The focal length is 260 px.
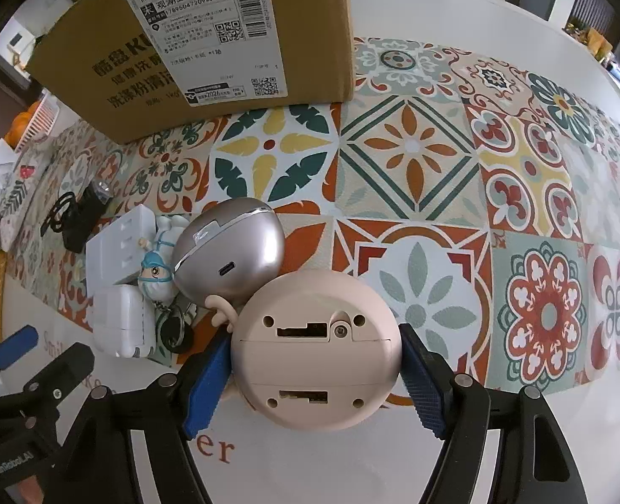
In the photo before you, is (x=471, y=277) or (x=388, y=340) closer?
(x=388, y=340)

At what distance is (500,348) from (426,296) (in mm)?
55

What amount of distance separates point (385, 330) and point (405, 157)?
0.347 feet

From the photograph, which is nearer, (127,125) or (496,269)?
(496,269)

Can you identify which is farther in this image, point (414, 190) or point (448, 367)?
point (414, 190)

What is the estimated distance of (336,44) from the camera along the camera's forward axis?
10.8cm

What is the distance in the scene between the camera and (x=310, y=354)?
90 mm

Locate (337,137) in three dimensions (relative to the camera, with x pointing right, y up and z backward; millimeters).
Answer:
(17, 73, -154)

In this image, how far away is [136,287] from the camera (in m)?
0.133

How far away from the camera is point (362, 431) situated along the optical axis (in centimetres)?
11.0

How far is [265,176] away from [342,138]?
5.4 centimetres

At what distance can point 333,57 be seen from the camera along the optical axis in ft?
0.390

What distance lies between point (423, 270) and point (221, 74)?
0.168m

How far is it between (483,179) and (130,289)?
0.737 ft

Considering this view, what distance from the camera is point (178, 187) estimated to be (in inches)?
6.61

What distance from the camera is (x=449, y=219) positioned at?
0.424 feet

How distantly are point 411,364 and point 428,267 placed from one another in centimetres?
5.7

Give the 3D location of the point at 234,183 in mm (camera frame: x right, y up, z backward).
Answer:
(-49, 44, -158)

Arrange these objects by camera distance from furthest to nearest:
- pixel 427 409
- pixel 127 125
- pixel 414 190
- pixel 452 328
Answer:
pixel 127 125
pixel 414 190
pixel 452 328
pixel 427 409

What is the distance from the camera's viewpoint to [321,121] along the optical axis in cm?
16.0

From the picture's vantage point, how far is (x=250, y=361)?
0.091 meters

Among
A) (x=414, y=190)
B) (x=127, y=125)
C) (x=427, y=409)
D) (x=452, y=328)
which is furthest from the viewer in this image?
(x=127, y=125)

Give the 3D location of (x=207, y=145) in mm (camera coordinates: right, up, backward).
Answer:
(-77, 80, -173)
